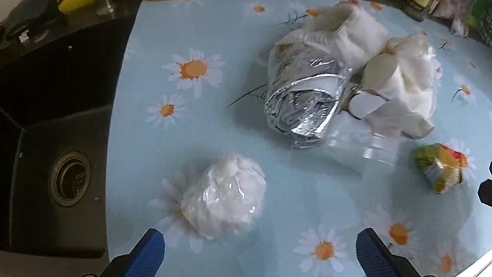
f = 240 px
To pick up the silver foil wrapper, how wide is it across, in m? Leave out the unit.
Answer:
0.055
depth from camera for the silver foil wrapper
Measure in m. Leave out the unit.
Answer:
0.162
